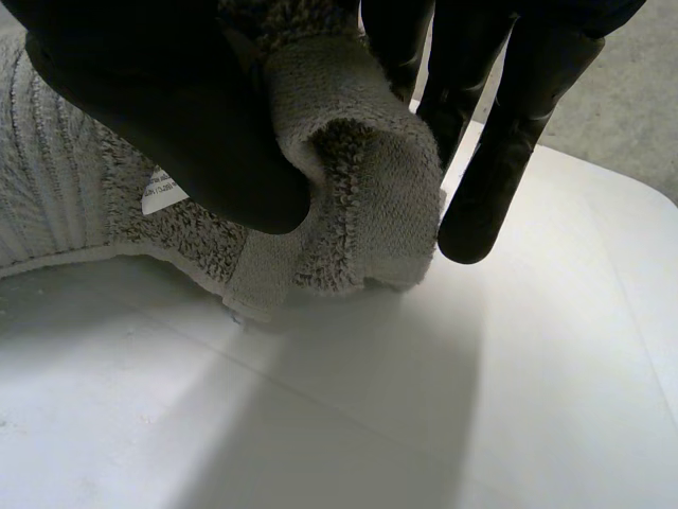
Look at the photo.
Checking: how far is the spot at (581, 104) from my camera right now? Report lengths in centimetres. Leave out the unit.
54.1
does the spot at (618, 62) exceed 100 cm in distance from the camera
no
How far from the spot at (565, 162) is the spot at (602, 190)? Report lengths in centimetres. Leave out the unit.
6.7
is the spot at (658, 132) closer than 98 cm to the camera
yes
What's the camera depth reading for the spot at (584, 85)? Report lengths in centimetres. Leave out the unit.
52.9
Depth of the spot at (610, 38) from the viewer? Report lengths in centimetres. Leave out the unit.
49.9
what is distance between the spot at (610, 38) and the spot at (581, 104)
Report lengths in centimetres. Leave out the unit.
7.8
